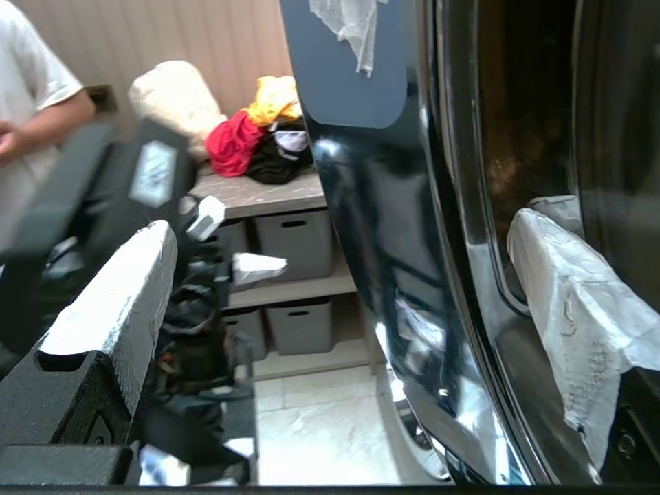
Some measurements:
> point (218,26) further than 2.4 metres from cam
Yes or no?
No
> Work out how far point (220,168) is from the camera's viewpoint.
About 1.32 metres.
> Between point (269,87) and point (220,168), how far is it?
About 0.27 metres, straight-line.
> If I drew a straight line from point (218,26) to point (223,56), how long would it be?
0.09 metres
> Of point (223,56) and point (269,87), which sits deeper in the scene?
Probably point (223,56).
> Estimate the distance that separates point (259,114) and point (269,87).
Best guess: 0.08 metres.
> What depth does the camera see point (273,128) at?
Depth: 1.23 metres.
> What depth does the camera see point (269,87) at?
Roughly 1.23 metres.
